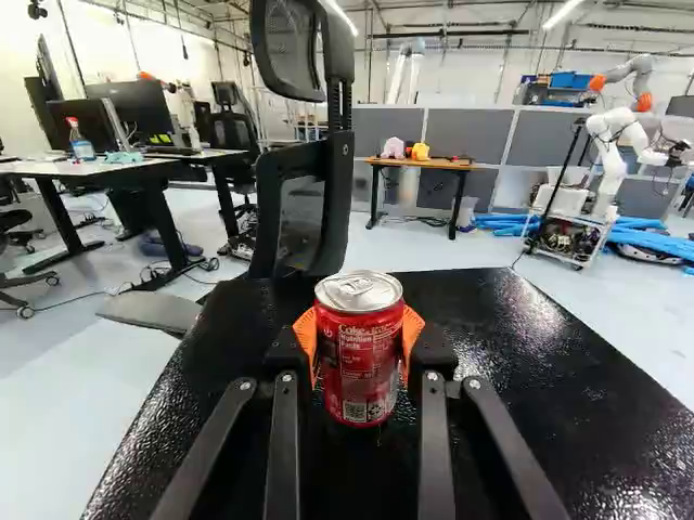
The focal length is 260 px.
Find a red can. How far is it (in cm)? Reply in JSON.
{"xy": [359, 348], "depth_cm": 15.7}
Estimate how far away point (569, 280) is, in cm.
203.1
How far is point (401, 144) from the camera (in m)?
2.500
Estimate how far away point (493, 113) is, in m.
2.378
